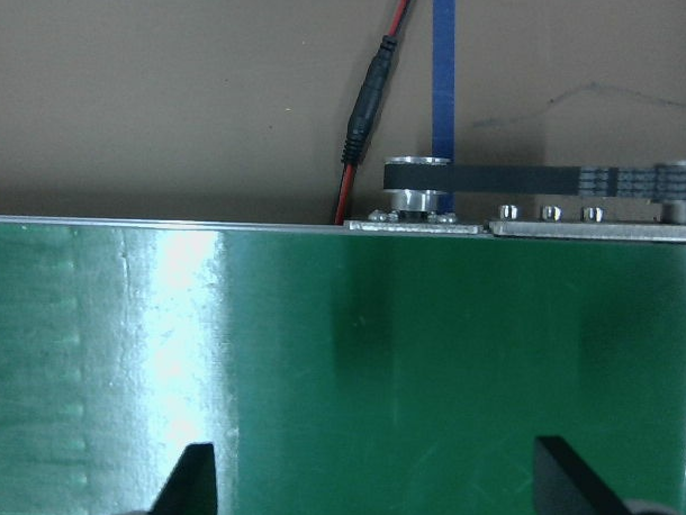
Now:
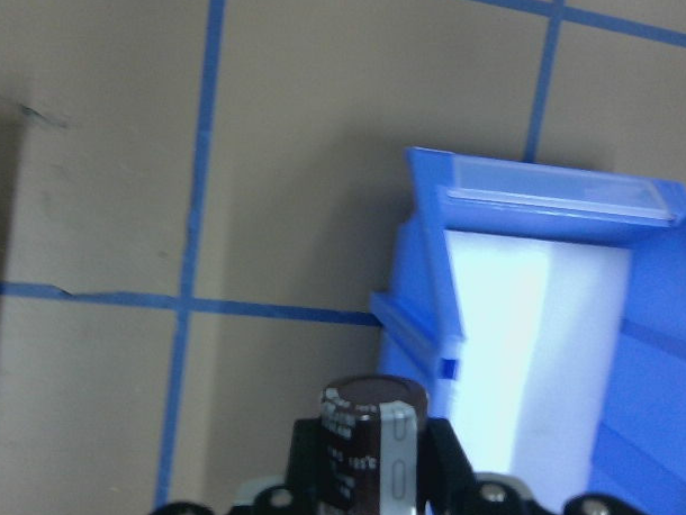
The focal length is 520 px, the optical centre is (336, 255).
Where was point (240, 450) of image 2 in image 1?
out of view
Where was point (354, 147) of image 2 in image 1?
out of view
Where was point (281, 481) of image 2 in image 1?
on the gripper
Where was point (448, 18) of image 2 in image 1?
out of view
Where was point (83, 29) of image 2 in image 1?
out of view
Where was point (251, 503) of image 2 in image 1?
on the gripper
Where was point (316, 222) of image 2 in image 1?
out of view
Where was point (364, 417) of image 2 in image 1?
moved
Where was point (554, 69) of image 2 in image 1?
out of view
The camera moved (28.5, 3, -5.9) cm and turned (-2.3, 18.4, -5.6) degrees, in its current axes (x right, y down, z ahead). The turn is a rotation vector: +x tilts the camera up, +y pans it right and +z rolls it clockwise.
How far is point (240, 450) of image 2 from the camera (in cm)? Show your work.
Same point in image 1: out of view, so can't triangulate
Depth ≈ 38.5 cm
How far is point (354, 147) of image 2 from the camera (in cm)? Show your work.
Same point in image 1: out of view, so can't triangulate
Depth ≈ 36.4 cm
